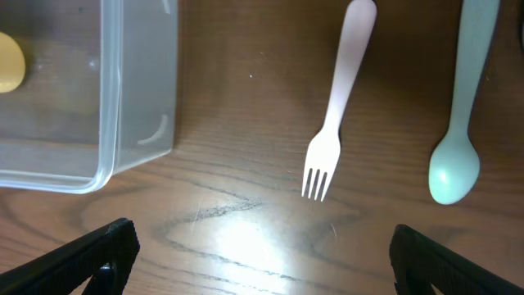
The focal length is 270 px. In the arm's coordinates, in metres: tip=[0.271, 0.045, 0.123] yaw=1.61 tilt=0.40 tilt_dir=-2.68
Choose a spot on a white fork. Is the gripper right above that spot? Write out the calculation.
White fork: pixel (322, 155)
Where the gripper would land: (286, 177)
Offset right in the image ~ 0.030 m
Offset up in the image ~ 0.020 m
Image right, in the arm's axes = (cos(yaw), sin(yaw)) = (cos(1.61), sin(1.61)) = (-0.039, 0.999)
Image up, in the arm's axes = (-sin(yaw), cos(yaw)) = (-0.999, -0.039)
Move = offset right * image right + offset up * image up = 0.030 * (-0.039, 0.999) + 0.020 * (-0.999, -0.039) = (-0.021, 0.029) m
Target = tip + move = (0.271, 0.045) + (-0.021, 0.029) = (0.250, 0.074) m
Length of the move = sqrt((-0.021)**2 + 0.029**2) = 0.036 m
Lined up (within 0.02 m)? 0.036 >= 0.02, so no
